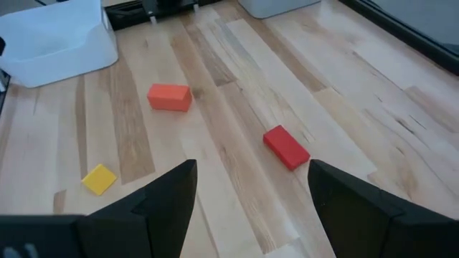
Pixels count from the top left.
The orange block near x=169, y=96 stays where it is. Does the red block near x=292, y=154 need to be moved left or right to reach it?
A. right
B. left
B.

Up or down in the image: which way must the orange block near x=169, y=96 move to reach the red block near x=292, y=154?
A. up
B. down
B.

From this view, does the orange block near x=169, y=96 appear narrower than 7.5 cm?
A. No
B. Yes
B.

